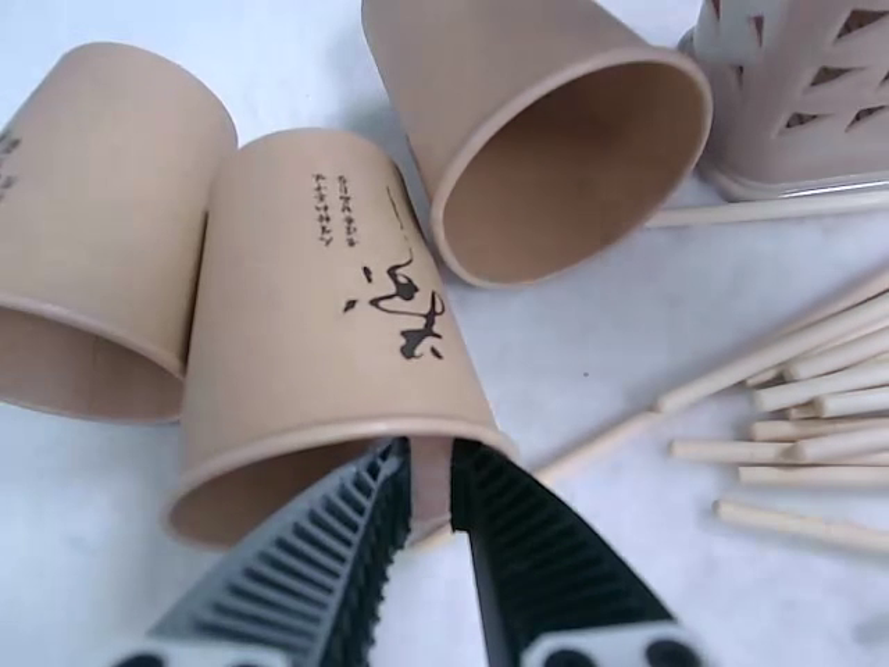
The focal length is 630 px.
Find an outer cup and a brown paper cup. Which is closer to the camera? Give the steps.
Outer cup: pixel (115, 146), depth ≈ 15.2 cm
Brown paper cup: pixel (328, 348), depth ≈ 11.2 cm
Depths: 11.2 < 15.2
Answer: brown paper cup
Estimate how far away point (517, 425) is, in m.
0.17
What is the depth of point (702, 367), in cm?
17.2
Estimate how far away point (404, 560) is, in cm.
16.3
